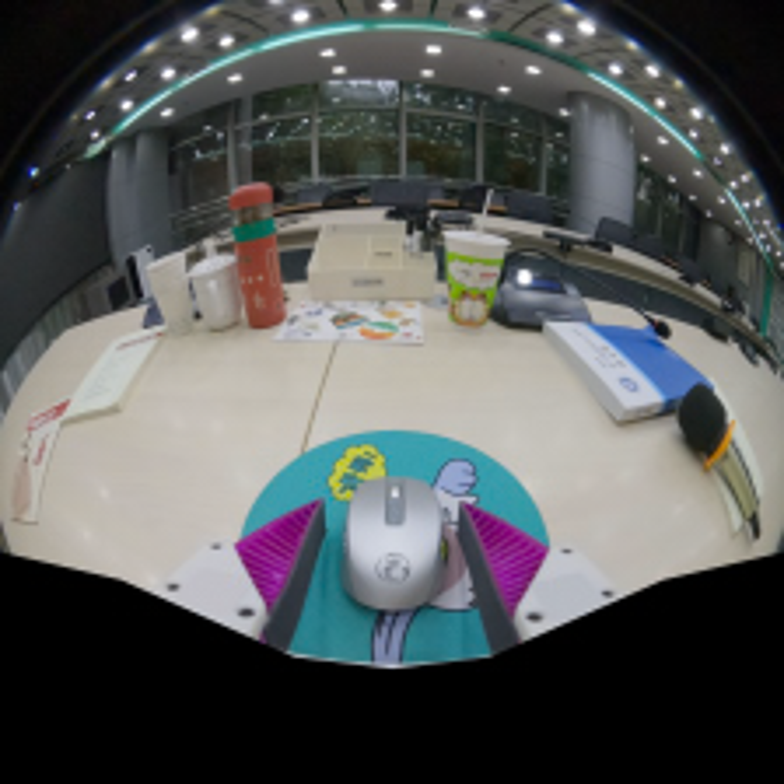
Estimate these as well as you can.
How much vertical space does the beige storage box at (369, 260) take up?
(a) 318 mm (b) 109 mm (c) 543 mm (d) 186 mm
b
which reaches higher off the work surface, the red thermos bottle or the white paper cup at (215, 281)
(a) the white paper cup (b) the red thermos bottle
b
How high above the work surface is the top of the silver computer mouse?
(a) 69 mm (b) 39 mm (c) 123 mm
b
